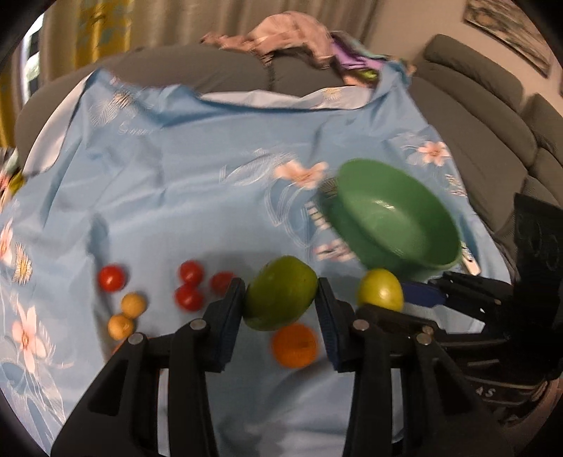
1. From the camera's view, which side of the red tomato at pixel 112,275 should I push, right or left, to slide it toward the large orange at pixel 294,343?
Left
2. If this image had been mistakenly mirrored left-to-right, on which side of the green fruit at pixel 282,291 would the red tomato at pixel 112,275 appear, left or right?
Right
3. Gust hitting the blue flowered cloth at pixel 157,178 on its centre-facing side: would it move left or right in the photo?
Left
